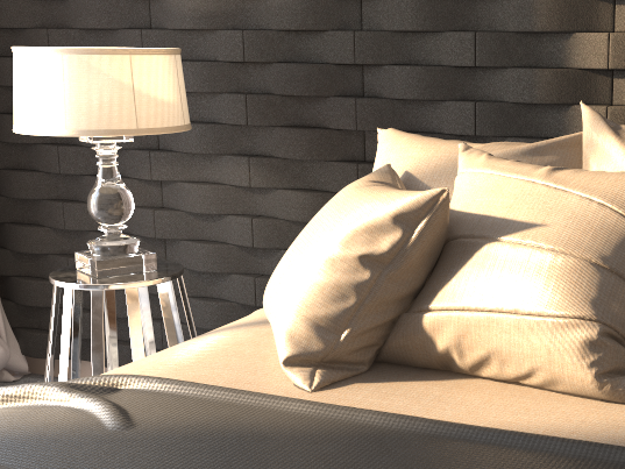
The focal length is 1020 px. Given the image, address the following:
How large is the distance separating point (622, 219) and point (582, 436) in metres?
0.46

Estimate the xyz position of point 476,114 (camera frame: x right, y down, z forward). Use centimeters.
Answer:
(47, -35, 297)

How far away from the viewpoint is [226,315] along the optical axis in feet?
11.8

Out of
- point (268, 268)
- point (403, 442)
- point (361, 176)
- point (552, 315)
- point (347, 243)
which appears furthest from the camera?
point (268, 268)

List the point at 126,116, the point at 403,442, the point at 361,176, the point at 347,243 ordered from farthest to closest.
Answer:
the point at 361,176 > the point at 126,116 > the point at 347,243 > the point at 403,442

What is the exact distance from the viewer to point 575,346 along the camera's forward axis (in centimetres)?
178

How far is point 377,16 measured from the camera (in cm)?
313

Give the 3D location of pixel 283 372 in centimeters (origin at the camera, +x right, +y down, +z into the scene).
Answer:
(-6, 27, 207)

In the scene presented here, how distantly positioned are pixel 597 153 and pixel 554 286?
546 millimetres

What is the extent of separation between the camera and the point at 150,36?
356 cm

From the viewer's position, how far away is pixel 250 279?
11.5 feet

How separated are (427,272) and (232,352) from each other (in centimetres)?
48

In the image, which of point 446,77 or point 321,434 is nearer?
point 321,434

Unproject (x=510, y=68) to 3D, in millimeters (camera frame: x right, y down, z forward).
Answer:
(560, -480, 2908)

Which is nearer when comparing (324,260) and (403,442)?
(403,442)

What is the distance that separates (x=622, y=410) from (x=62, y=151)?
2.60 meters

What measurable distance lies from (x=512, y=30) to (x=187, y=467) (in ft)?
5.76

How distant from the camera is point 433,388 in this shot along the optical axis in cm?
193

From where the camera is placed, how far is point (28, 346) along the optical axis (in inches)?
162

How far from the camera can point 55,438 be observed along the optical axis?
1.76 metres

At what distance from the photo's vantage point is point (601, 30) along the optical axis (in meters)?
2.76

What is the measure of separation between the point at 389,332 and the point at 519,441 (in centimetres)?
54

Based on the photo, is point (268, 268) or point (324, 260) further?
point (268, 268)
